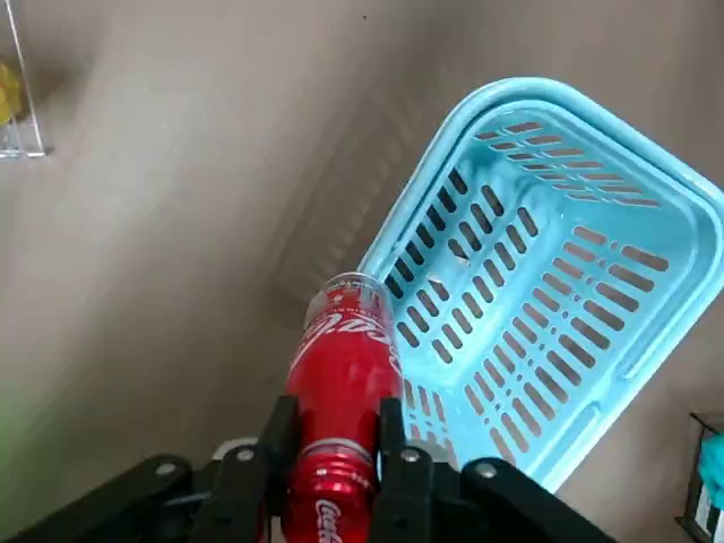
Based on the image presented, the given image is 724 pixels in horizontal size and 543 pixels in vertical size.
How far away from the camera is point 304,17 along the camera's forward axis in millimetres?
403

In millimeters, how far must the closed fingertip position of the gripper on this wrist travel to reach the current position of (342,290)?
70

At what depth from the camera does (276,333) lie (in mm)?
496

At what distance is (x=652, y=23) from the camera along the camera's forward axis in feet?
1.379

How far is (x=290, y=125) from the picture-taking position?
16.95 inches

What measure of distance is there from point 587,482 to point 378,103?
21.90 inches

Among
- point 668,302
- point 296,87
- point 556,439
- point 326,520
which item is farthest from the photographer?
point 296,87

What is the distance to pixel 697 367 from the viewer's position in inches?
21.35

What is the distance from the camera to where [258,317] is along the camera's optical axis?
48.9 cm

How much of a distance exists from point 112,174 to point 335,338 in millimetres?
379

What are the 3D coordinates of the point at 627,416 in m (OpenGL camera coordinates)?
(0.339, -0.179, -0.561)

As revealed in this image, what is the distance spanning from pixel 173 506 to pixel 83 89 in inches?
17.55

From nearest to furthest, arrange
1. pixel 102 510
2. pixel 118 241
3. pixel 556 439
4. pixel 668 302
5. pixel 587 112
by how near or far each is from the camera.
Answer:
pixel 102 510 → pixel 587 112 → pixel 668 302 → pixel 556 439 → pixel 118 241

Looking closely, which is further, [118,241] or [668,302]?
[118,241]

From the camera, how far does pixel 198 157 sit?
434mm

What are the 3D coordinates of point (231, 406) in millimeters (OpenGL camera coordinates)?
(-158, -154, -521)

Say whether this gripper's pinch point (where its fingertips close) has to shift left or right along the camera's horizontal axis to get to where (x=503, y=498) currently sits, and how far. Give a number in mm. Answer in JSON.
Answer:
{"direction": "right", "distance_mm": 38}

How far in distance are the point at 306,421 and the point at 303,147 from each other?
350 mm

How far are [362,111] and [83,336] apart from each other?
39.0cm

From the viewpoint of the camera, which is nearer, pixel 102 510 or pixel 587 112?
pixel 102 510

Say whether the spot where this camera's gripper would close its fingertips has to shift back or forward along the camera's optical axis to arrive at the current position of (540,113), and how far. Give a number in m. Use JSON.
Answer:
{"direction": "forward", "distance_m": 0.122}

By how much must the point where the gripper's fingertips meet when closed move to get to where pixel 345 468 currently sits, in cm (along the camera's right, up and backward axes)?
(0.3, 0.0, 3.9)

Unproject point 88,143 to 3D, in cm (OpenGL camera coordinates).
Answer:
(-26.8, 13.2, -42.4)

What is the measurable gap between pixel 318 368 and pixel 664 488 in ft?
2.197

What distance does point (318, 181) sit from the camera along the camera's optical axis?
1.470ft

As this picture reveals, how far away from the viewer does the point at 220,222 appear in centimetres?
45.5
